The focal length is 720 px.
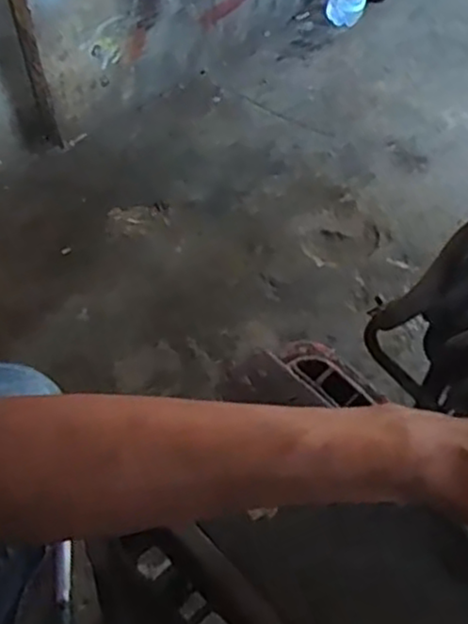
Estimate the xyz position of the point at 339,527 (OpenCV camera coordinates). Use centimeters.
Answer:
(7.9, 16.3, 58.3)

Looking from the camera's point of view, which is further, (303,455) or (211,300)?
(211,300)

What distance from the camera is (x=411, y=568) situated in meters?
0.570

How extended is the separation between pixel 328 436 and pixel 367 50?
1141mm

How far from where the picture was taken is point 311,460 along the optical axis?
375 millimetres

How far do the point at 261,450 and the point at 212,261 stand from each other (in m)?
0.696

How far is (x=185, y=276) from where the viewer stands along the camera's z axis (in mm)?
1040

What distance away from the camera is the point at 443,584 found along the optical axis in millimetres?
564

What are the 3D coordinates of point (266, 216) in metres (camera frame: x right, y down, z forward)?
(0.052, -0.153, 1.137)

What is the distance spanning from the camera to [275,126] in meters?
1.230

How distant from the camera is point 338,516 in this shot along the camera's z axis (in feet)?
1.917

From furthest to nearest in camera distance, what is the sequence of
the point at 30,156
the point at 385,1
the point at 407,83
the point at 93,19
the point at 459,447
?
the point at 385,1 → the point at 407,83 → the point at 30,156 → the point at 93,19 → the point at 459,447

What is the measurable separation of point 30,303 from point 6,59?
14.44 inches

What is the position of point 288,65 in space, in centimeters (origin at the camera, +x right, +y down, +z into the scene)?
(10.3, -46.2, 130.8)

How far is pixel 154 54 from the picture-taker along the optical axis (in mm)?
1135

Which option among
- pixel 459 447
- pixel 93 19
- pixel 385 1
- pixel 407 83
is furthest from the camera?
pixel 385 1

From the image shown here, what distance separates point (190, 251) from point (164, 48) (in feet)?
1.159

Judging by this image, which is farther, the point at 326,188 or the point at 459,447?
the point at 326,188

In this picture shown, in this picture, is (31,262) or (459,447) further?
(31,262)

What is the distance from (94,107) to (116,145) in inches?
3.51

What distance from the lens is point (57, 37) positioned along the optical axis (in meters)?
0.960

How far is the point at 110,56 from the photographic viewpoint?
1061mm

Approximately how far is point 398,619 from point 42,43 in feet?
2.647
